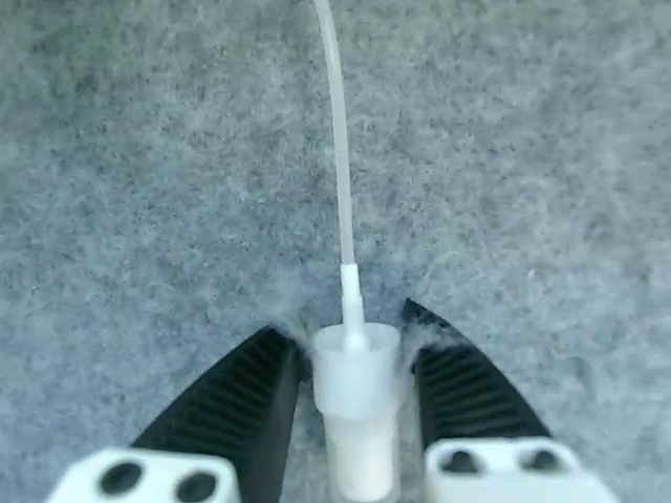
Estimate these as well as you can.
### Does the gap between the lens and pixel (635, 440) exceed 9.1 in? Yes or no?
No

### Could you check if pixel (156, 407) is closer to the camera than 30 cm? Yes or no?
Yes

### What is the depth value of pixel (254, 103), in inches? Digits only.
4.5

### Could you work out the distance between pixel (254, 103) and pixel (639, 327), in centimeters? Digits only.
10.4

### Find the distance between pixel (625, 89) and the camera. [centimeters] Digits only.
10.2

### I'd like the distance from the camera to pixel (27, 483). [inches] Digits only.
5.5

